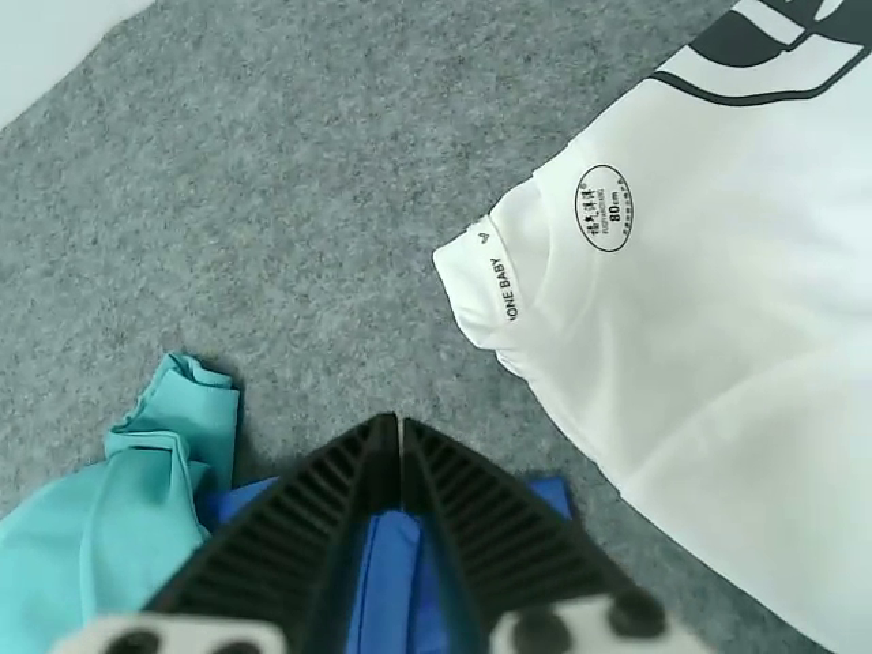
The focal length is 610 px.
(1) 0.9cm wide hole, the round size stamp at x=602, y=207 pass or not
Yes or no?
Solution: no
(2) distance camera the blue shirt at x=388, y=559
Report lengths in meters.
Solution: Maybe 0.230m.
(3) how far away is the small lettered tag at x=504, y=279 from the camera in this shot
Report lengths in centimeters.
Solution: It's roughly 22.6cm from the lens.
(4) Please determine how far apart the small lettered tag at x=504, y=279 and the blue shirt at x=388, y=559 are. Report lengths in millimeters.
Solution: 113mm or so.
